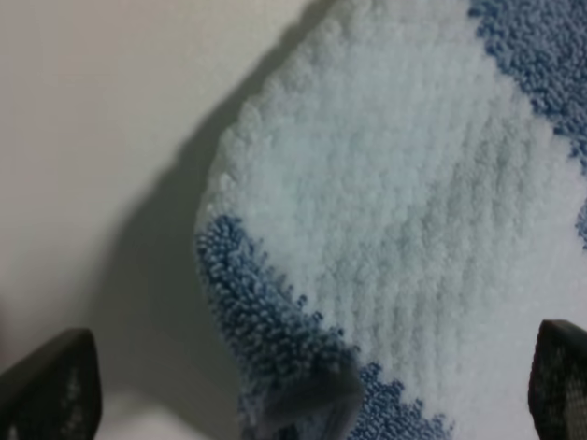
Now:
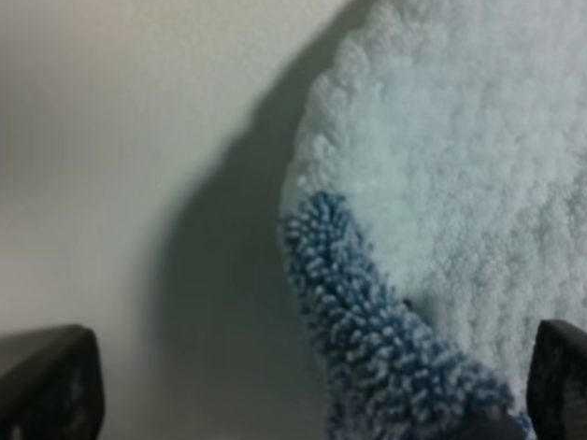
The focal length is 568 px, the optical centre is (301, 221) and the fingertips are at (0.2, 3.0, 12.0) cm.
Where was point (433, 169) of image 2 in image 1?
[316, 196]
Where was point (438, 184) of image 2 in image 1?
[322, 207]
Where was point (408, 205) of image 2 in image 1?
[299, 223]
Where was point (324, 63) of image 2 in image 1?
[232, 118]
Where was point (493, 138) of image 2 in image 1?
[360, 174]
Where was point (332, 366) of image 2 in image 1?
[227, 339]
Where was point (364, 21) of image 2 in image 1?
[260, 89]
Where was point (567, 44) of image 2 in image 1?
[414, 105]
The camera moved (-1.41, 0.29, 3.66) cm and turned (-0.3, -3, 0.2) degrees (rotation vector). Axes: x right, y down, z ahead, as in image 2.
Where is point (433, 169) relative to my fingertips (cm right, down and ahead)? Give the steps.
In image 1: (316, 196)
Lens distortion: small
With the camera's turn undone = (316, 196) rotated by (0.3, 3, -0.2) degrees = (346, 193)
Parallax in x = 346 - 433 = -87 px
Pixels from centre = 346 - 301 = 45 px
Depth = (focal length * move right - pixels from centre * move ahead) / parallax = (568 * (-1.41) - 45 * 3.66) / (-87) = (-800.88 - 164.7) / (-87) = -965.58 / (-87) = 11.1 cm
Right of the camera = (x - centre x) * depth / focal length = (433 - 301) * 11.1 / 568 = 2.6 cm
Down from the camera = (y - centre y) * depth / focal length = (169 - 221) * 11.1 / 568 = -1.0 cm
From the fingertips = (right, down, depth) - fingertips = (2.6, -1.0, 11.1) - (0.2, 3.0, 12.0) = (2.4, -4.0, -0.9) cm
Between the fingers? no
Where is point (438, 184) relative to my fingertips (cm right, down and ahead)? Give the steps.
In image 1: (322, 207)
Lens distortion: small
With the camera's turn undone = (322, 207) rotated by (0.3, 3, -0.2) degrees = (352, 204)
Parallax in x = 352 - 438 = -86 px
Pixels from centre = 352 - 301 = 51 px
Depth = (focal length * move right - pixels from centre * move ahead) / parallax = (568 * (-1.41) - 51 * 3.66) / (-86) = (-800.88 - 186.66) / (-86) = -987.54 / (-86) = 11.5 cm
Right of the camera = (x - centre x) * depth / focal length = (438 - 301) * 11.5 / 568 = 2.8 cm
Down from the camera = (y - centre y) * depth / focal length = (184 - 221) * 11.5 / 568 = -0.7 cm
From the fingertips = (right, down, depth) - fingertips = (2.8, -0.7, 11.5) - (0.2, 3.0, 12.0) = (2.6, -3.7, -0.5) cm
Between the fingers? no
